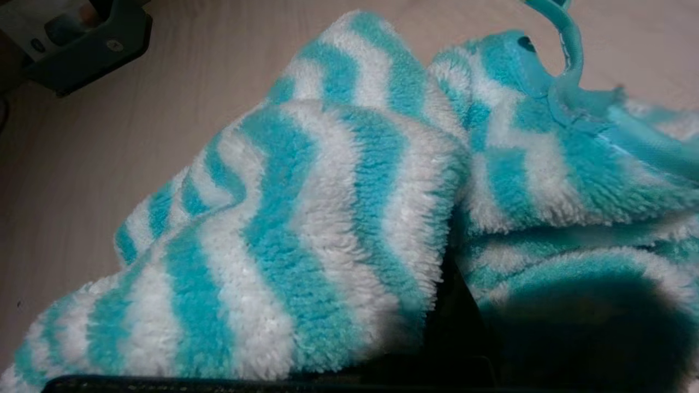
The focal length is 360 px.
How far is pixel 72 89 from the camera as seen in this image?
13.64 inches

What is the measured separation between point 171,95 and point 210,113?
0.186ft

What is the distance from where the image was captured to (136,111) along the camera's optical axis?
294mm

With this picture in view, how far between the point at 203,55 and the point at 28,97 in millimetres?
252

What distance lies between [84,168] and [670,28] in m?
0.390

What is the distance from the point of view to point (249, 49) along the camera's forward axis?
0.265 meters

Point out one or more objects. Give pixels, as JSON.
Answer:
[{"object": "cloth", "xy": [327, 218]}]

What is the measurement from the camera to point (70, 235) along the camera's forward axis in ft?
0.861

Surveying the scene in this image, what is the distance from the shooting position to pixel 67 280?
0.796ft

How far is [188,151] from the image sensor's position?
24.7 centimetres

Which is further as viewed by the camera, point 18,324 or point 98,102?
point 98,102

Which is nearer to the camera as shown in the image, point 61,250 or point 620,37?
point 620,37

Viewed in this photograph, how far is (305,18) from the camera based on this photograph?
25.4cm

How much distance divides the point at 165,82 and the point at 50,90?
179 mm

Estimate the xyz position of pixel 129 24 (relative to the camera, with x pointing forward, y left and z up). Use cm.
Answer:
(31.1, 19.8, 15.8)

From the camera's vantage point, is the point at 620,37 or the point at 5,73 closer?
the point at 620,37

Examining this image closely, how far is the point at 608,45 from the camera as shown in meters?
0.164

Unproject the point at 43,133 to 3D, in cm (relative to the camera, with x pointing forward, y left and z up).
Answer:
(34.2, 30.1, 6.7)
